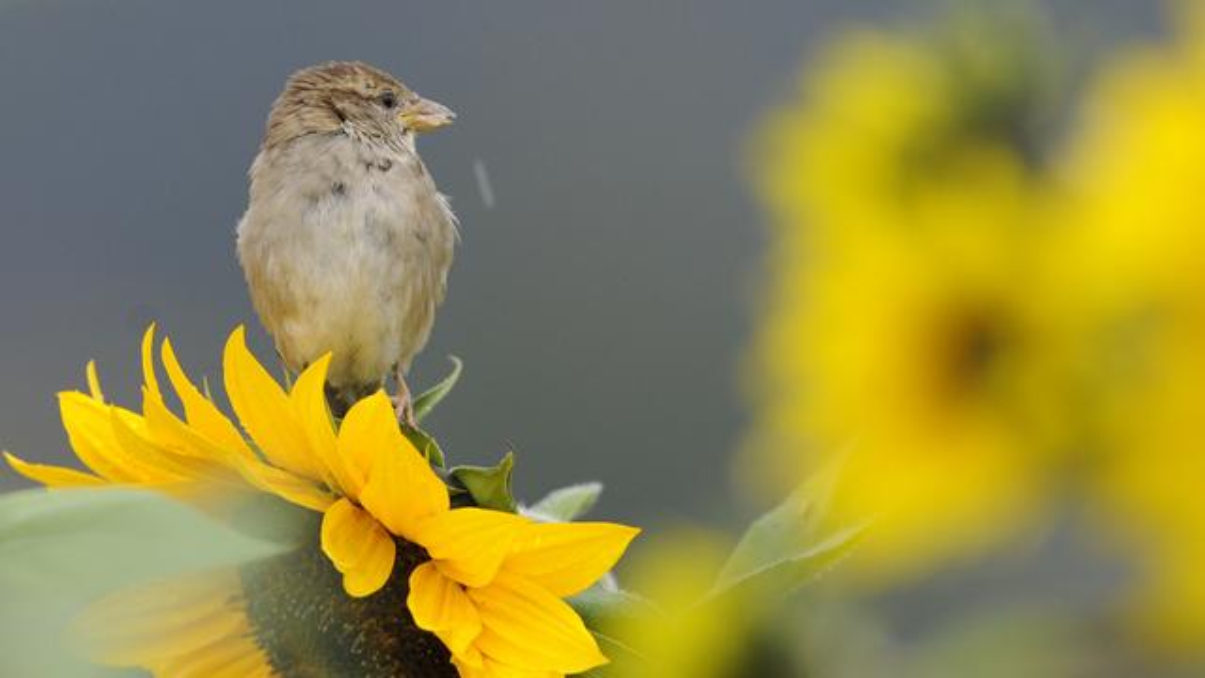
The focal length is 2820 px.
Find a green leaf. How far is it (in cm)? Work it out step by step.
Pixel: (787, 571)
Edge pixels: (705, 599), (863, 533)
Apparent size = sqrt((863 - 705)**2 + (599 - 533)**2) = 171 px
Physical size ~ 4.8 cm
Depth = focal length * physical size / apparent size = 2820 * 4.8 / 171 = 79.2 cm
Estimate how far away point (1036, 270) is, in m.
0.63
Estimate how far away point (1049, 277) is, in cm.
62.3
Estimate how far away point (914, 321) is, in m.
0.69
